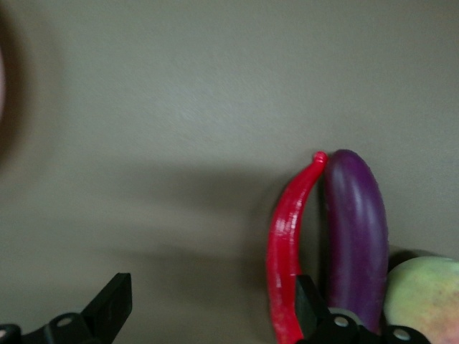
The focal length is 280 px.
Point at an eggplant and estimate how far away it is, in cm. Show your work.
Pixel: (356, 211)
Opposite edges: (329, 241), (387, 240)
Apparent size = √((387 − 329)² + (241 − 240)²) = 58 px
Physical size ≈ 3.9 cm
Depth = focal length × physical size ÷ apparent size = 280 × 3.9 ÷ 58 = 18.8 cm
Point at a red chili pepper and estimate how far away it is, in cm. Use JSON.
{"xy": [282, 259], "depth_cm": 20.1}
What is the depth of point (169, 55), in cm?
20.6
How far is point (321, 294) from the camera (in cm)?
22.7
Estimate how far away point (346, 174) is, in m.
0.191
